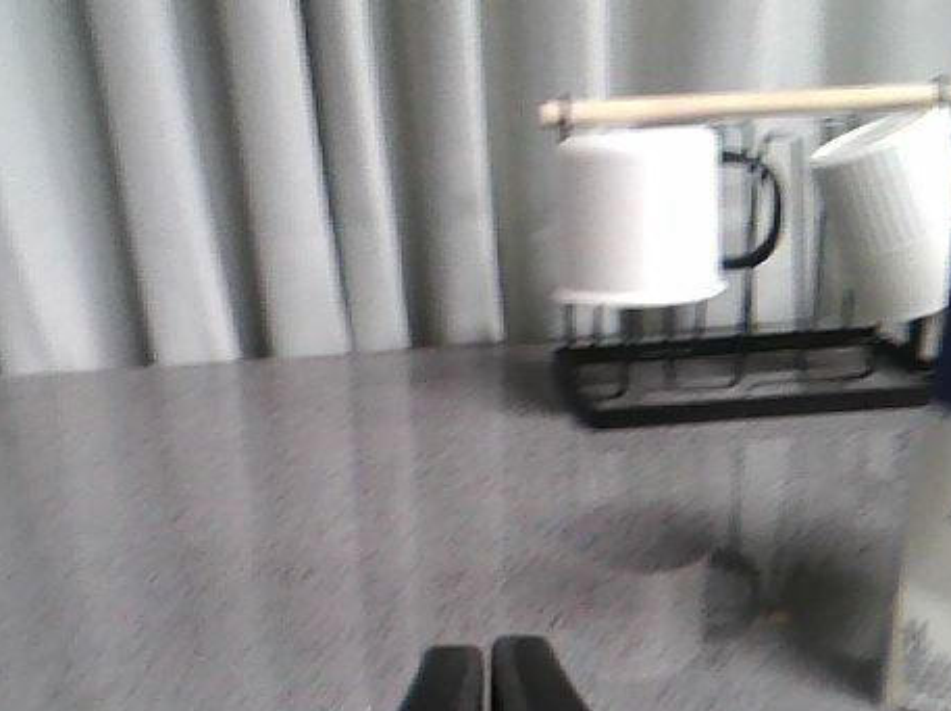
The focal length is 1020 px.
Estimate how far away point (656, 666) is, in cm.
35.8
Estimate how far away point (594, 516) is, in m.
0.475
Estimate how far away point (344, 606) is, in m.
0.404
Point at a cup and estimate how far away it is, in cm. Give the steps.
Position in the image: (641, 188)
Endpoints: (667, 127), (667, 304)
Span in the image = 304 - 127 = 177 px
Real span ~ 8.9 cm
Distance from the camera = focal length * real span / span in the image = 1020 * 8.9 / 177 = 51.3 cm
